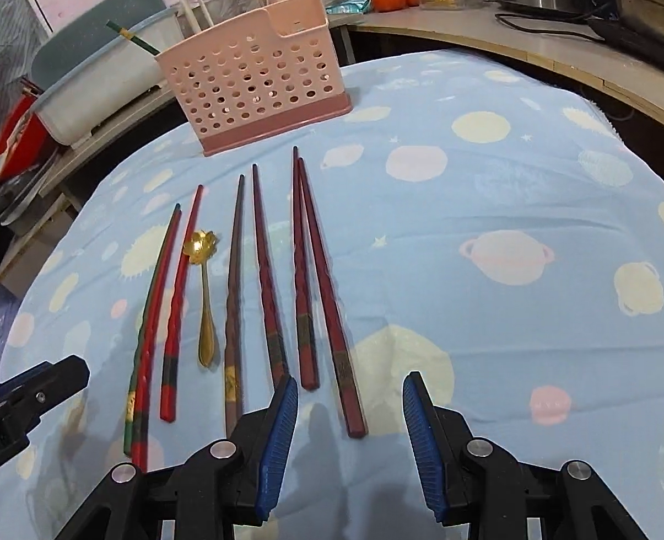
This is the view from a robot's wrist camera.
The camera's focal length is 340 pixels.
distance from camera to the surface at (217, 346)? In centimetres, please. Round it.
About 18 cm
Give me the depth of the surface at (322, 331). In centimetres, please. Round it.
About 17 cm
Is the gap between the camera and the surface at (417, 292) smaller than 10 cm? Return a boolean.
False
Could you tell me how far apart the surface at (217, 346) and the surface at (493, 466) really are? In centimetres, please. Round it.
About 16 cm
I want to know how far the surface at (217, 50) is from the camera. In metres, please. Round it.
About 0.28 m
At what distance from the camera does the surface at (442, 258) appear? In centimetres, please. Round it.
About 18 cm
